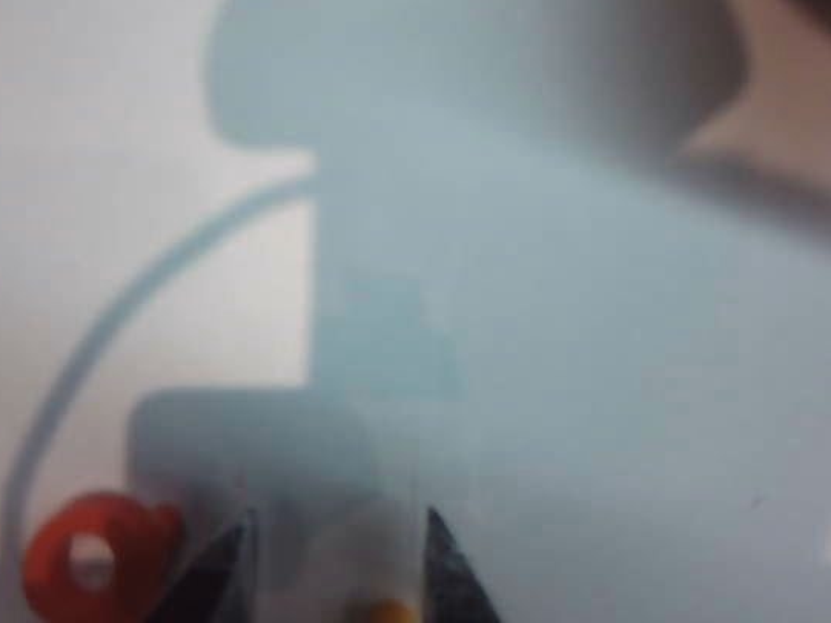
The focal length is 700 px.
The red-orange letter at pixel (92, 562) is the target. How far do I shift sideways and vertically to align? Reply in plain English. The planar move that aligns the end effector with the red-orange letter at pixel (92, 562) is 42 mm to the left and 21 mm down.
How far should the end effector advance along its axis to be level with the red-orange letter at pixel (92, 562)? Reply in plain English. The gripper's remaining advance to be level with the red-orange letter at pixel (92, 562) is 8 mm.
